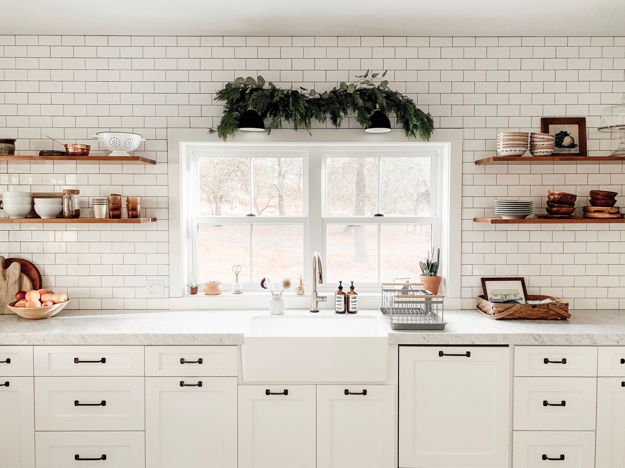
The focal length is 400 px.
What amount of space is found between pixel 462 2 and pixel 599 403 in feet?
7.78

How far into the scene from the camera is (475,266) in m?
2.78

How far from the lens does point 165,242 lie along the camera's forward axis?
109 inches

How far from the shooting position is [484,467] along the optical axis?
2254mm

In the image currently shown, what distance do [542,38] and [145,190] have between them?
288 centimetres

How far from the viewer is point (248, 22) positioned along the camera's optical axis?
2.51 meters

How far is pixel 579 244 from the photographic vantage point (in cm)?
277

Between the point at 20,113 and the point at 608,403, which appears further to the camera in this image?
the point at 20,113

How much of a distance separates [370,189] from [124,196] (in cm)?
175

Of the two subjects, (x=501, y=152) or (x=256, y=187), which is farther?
(x=256, y=187)

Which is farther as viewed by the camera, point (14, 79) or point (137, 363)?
point (14, 79)

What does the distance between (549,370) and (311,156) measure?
1981mm

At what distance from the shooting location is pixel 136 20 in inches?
97.8

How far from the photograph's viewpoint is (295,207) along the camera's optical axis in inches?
117

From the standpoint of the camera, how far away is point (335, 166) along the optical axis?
9.68 feet

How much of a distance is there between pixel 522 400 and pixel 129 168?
9.34ft

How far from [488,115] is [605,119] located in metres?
0.77

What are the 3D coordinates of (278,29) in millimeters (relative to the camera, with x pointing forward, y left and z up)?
(2596, 220, 1336)

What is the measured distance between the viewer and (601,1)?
87.6 inches

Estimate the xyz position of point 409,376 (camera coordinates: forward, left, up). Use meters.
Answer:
(2.24, -0.54, -0.80)

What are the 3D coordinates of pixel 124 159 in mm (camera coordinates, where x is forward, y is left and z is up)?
(2494, 1177, 468)
